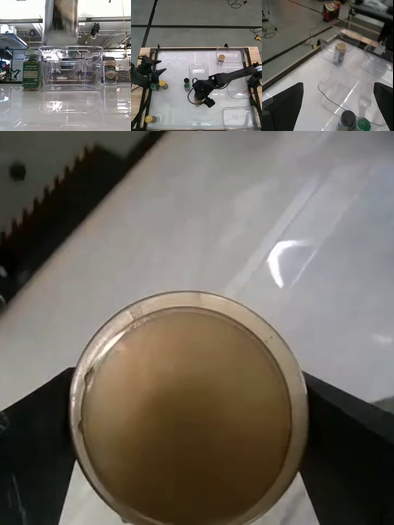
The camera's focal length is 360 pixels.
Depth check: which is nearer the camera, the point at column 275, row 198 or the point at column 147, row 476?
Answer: point at column 147, row 476
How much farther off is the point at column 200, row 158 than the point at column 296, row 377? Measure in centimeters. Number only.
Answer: 30
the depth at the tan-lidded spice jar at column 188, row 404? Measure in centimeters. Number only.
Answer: 9
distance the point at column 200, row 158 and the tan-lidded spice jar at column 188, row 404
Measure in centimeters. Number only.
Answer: 36
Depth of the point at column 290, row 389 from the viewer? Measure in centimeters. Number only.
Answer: 9
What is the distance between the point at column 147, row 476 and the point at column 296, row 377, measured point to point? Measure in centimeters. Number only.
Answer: 4
